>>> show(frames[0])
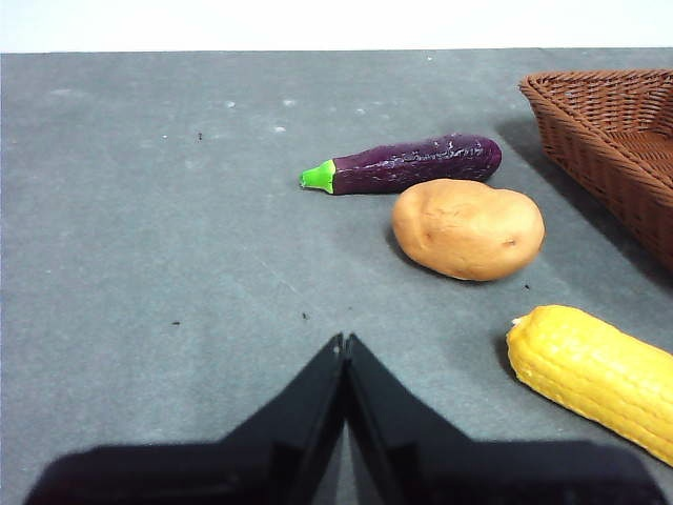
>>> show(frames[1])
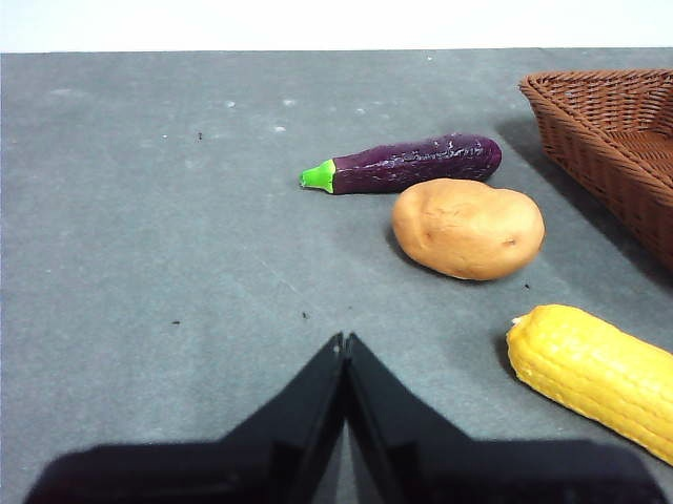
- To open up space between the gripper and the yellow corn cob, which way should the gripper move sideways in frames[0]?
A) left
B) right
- A)
